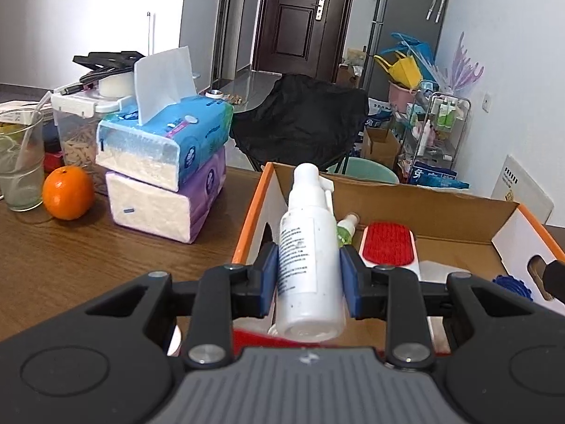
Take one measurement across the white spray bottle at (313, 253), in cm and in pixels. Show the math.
True size: about 2.4 cm
Edges: (279, 253), (338, 253)
Size in the image = 338 - 279 = 59 px
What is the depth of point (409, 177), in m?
1.912
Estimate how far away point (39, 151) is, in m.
0.327
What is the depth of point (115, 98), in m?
0.357
